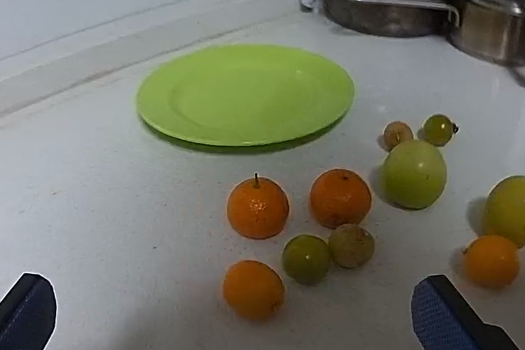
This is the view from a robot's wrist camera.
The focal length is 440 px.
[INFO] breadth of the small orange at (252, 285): 3.6 centimeters
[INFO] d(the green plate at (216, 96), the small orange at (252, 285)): 26.4 centimeters
